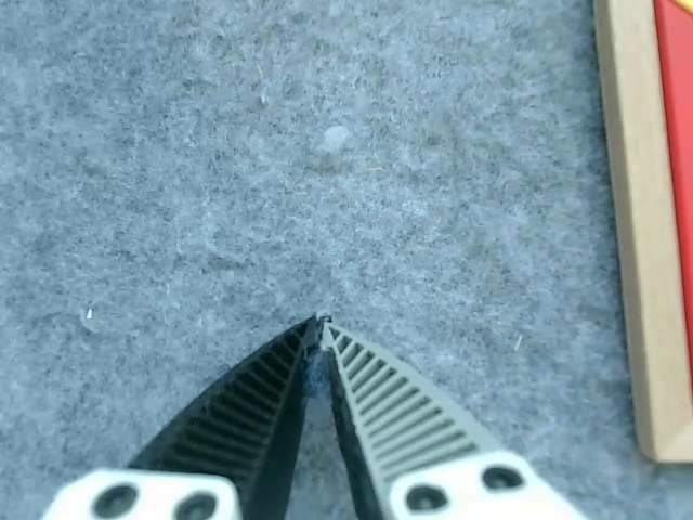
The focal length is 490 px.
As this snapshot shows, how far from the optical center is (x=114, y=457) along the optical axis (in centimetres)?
14.1

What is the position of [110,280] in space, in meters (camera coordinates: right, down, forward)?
(-0.068, 0.005, 0.144)

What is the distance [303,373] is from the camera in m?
0.116

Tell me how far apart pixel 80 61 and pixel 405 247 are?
112 millimetres

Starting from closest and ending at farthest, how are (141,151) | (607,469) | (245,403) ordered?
(245,403), (607,469), (141,151)

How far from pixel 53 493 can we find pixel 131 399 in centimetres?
3.7

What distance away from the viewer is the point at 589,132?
12.7 cm

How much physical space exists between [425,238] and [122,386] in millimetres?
96

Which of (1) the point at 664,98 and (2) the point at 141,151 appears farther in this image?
(2) the point at 141,151

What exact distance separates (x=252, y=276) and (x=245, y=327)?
14 millimetres

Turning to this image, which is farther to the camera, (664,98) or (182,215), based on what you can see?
(182,215)

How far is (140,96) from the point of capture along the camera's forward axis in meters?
0.144

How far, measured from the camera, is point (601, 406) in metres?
0.124

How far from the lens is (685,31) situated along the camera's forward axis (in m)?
0.112

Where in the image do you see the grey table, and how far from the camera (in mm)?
[325,140], 136 mm

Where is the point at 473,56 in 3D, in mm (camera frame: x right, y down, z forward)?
(35, -55, 132)

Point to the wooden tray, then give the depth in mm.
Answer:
(632, 217), 117 mm

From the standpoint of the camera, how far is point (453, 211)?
13.1cm

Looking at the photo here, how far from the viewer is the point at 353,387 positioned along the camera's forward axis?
10.1 centimetres
